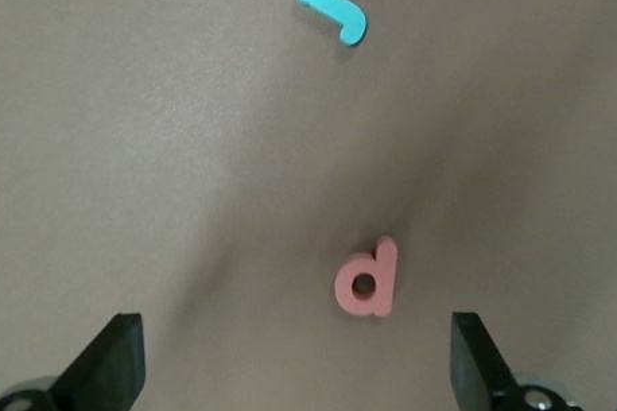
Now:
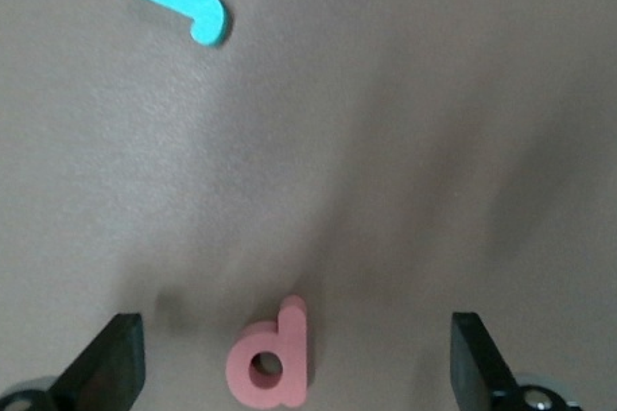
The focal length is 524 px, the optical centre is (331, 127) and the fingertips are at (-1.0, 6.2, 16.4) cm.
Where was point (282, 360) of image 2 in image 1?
[376, 280]
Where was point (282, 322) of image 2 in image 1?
[379, 253]
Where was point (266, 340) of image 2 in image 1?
[366, 264]
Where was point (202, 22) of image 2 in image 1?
[350, 27]
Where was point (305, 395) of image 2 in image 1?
[390, 308]
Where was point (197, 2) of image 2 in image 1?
[348, 12]
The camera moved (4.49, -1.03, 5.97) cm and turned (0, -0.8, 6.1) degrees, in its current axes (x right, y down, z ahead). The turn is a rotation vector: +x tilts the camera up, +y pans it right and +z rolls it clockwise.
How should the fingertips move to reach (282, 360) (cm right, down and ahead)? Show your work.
Same point in image 1: (376, 280)
Lens distortion: small
Without the rotation = (376, 280) rotated by (0, 0.8, -6.1) degrees = (399, 274)
Parallax in x = 399 - 282 = 117 px
Pixels from centre = 399 - 331 = 68 px
Depth = (focal length · move right - pixels from centre · move ahead) / parallax = (524 · 4.49 - 68 · 5.97) / 117 = (2352.76 - 405.96) / 117 = 1946.8 / 117 = 16.6 cm
Right of the camera = (x - centre x) · depth / focal length = (282 - 331) · 16.6 / 524 = -1.6 cm
Down from the camera = (y - centre y) · depth / focal length = (360 - 127) · 16.6 / 524 = 7.4 cm
Offset = (right, down, depth) - fingertips = (-1.6, 7.4, 16.6) - (-1.0, 6.2, 16.4) = (-0.6, 1.2, 0.2) cm
Is that point where the fingertips would close? maybe
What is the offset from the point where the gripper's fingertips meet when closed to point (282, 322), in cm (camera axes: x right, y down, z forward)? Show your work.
Same point in image 1: (379, 253)
Lens distortion: small
Without the rotation = (379, 253) rotated by (0, 0.8, -6.1) degrees = (400, 247)
Parallax in x = 400 - 282 = 118 px
Pixels from centre = 400 - 331 = 69 px
Depth = (focal length · move right - pixels from centre · move ahead) / parallax = (524 · 4.49 - 69 · 5.97) / 118 = (2352.76 - 411.93) / 118 = 1940.83 / 118 = 16.4 cm
Right of the camera = (x - centre x) · depth / focal length = (282 - 331) · 16.4 / 524 = -1.5 cm
Down from the camera = (y - centre y) · depth / focal length = (322 - 127) · 16.4 / 524 = 6.1 cm
Offset = (right, down, depth) - fingertips = (-1.5, 6.1, 16.4) - (-1.0, 6.2, 16.4) = (-0.5, -0.1, 0.0) cm
Is that point where the fingertips would close? yes
